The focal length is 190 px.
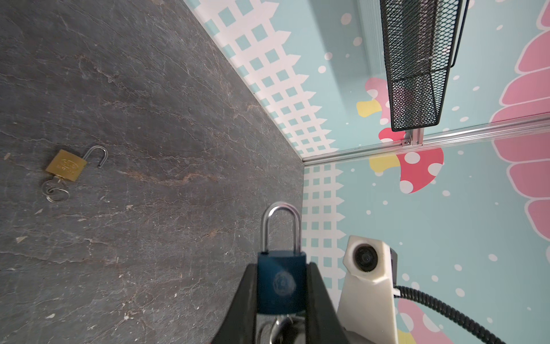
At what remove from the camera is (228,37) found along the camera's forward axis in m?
0.48

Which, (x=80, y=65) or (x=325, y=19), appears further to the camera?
(x=325, y=19)

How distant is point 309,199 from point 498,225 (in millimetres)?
554

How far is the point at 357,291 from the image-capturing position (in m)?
0.16

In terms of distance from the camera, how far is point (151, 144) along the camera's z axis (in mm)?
291

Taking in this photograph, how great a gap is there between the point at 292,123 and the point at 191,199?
18.65 inches

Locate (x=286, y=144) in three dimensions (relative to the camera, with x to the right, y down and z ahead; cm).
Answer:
(3.2, -7.6, 72.6)

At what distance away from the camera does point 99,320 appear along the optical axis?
21.7cm

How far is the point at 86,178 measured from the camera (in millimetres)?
223

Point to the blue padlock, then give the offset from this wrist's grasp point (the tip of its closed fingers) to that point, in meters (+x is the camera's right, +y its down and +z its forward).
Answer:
(281, 283), offset (0.002, -0.001, -0.006)

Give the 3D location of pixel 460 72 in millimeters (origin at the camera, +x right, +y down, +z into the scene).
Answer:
(467, -223, 491)

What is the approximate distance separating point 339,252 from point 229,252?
0.44 m

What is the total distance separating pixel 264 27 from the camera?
1.481 feet

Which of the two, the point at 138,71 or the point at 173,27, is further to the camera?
the point at 173,27

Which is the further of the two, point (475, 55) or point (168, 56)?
point (475, 55)

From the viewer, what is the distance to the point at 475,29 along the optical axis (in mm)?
409

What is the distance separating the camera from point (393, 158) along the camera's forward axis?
73.6 cm

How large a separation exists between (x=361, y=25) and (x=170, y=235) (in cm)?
54.7
